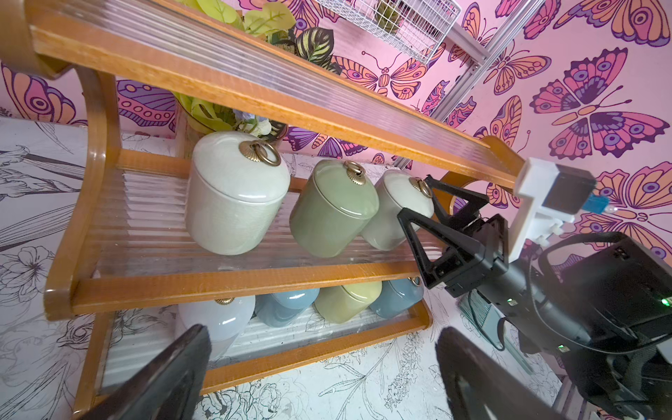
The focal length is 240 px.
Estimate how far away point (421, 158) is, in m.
0.20
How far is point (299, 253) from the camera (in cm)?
25.4
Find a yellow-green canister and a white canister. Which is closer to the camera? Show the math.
Yellow-green canister: at (344, 301), depth ≈ 33.1 cm
White canister: at (402, 191), depth ≈ 26.9 cm
Compare the depths: 26.9 < 33.1
Closer to the camera: white canister
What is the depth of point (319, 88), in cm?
18.8
